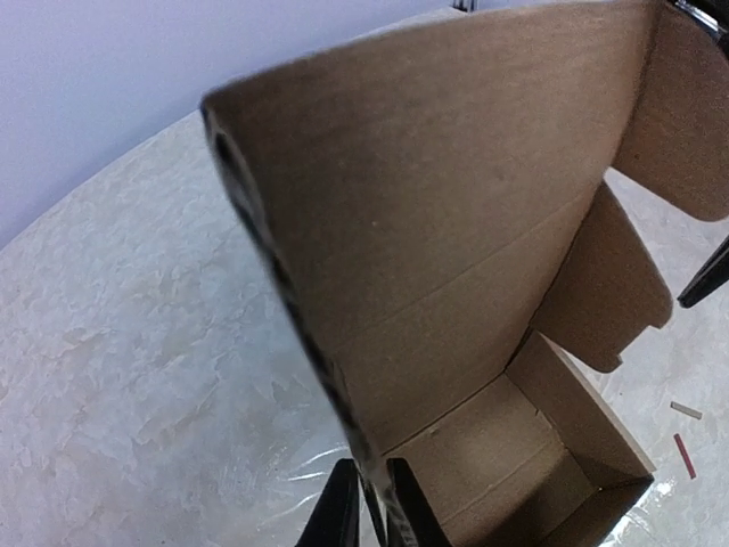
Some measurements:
What's the distance from my viewpoint to the spot at column 584, row 496?
[A] 0.184 m [B] 0.322 m [C] 0.105 m
Answer: A
Please verify whether the lens is less than 0.44 m from the spot at column 489, row 492.
[A] Yes [B] No
Answer: A
Which one is deeper in the image, the spot at column 584, row 313 or the spot at column 518, row 520?
[A] the spot at column 584, row 313 [B] the spot at column 518, row 520
Answer: B
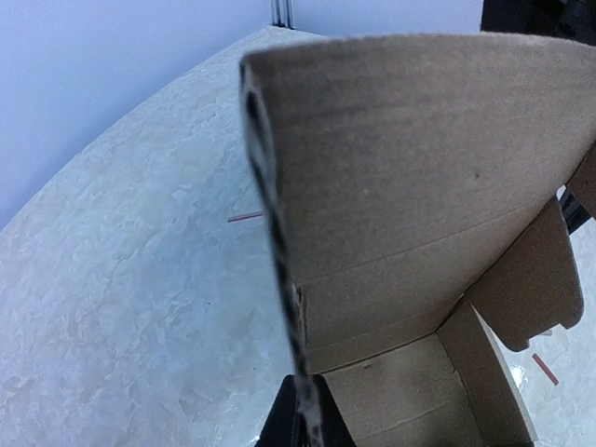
What's the distance from my viewpoint to the spot at column 172, row 292?
[A] 0.149 m [B] 0.255 m
Answer: B
Please verify whether the lens is less than 0.5 m from the spot at column 238, row 226.
[A] No [B] Yes
Answer: B
Which one is deeper in the image, the spot at column 526, row 210 or the spot at column 155, row 295?
[A] the spot at column 155, row 295 [B] the spot at column 526, row 210
Answer: A
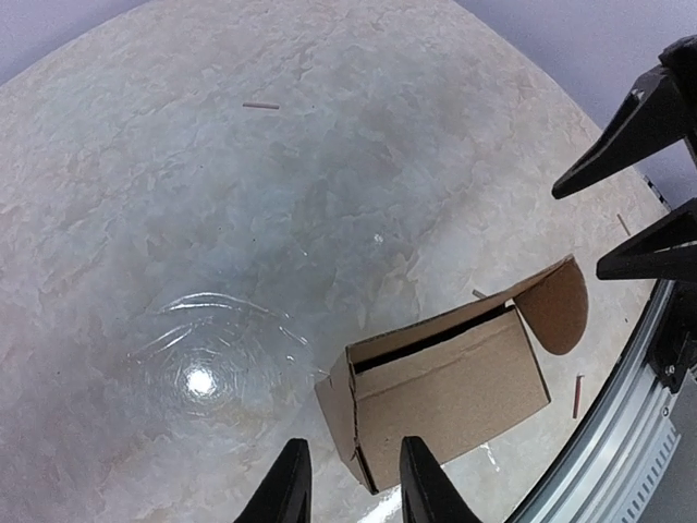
What's the distance from my viewpoint to the spot at column 562, row 230?
[A] 0.357 m [B] 0.214 m
Answer: A
Please verify whether the lens is less than 0.7 m from the spot at column 386, row 154.
[A] Yes [B] No
Answer: A
Which one is deeper in the image, the spot at column 251, row 83 or the spot at column 407, row 353?
[A] the spot at column 407, row 353 [B] the spot at column 251, row 83
Answer: B
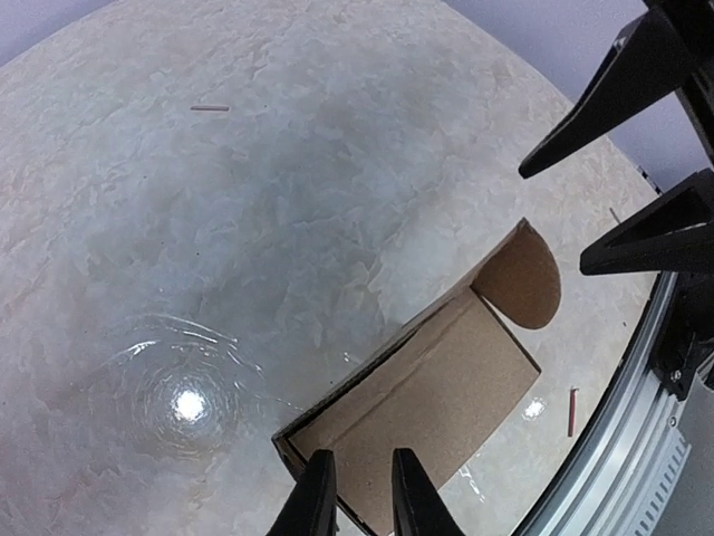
What's the distance from my viewpoint to the spot at column 102, row 37?
[A] 0.334 m [B] 0.545 m
Answer: A
Please verify whether the lens is less than 0.2 m from the spot at column 164, row 198.
[A] Yes [B] No
Answer: B
Which one is deeper in the image, the spot at column 626, row 500 or the spot at column 650, row 371?
[A] the spot at column 650, row 371 [B] the spot at column 626, row 500
Answer: A
